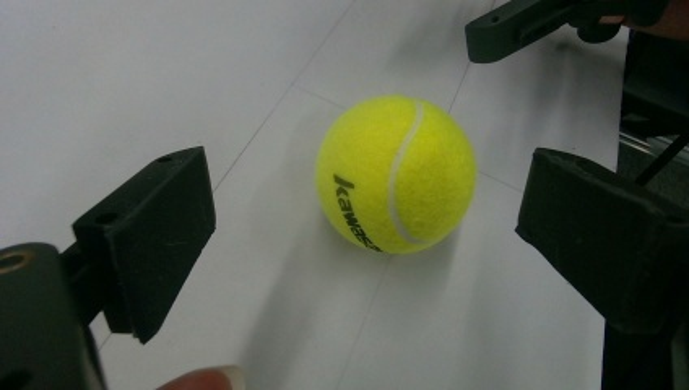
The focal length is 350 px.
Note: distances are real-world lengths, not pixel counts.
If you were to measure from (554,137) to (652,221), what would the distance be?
0.614 ft

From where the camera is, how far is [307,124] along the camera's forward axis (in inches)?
7.93

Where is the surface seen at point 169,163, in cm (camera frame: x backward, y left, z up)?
(-8.5, 4.2, 0.8)

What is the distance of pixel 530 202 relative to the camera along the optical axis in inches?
3.64

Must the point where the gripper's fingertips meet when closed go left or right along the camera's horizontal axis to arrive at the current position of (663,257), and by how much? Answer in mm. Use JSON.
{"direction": "right", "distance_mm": 53}

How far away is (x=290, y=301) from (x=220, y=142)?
92mm

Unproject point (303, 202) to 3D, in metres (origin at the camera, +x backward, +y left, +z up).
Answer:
(-0.179, 0.021, -0.004)

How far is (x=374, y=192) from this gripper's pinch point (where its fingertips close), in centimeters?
2.0

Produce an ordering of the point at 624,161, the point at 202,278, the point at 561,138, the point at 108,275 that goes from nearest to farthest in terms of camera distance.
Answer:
the point at 108,275 → the point at 202,278 → the point at 561,138 → the point at 624,161

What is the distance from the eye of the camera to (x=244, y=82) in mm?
208

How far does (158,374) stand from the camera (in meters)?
0.137

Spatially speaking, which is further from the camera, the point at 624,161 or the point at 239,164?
the point at 624,161

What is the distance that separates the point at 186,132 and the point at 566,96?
250 mm

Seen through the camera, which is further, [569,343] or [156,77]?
[156,77]

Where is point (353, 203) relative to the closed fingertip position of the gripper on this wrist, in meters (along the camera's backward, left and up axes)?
(-0.023, 0.001, -0.008)

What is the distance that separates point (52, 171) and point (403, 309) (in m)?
0.178

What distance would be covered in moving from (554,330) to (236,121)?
0.195 metres

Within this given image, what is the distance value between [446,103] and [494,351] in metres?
0.146

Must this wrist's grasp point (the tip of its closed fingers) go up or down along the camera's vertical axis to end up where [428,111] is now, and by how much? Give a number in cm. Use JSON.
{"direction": "up", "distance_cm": 2.8}

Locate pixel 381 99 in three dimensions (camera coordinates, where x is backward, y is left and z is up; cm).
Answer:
(-14.1, -1.5, 3.8)

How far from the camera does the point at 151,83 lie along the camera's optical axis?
0.197 metres

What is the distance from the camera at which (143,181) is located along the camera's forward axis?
0.253ft

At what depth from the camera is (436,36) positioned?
0.254m

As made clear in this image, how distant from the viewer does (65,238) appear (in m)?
0.154

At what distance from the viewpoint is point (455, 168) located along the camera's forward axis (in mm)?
131

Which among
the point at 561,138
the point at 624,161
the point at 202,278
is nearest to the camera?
the point at 202,278

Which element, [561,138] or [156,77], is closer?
[156,77]
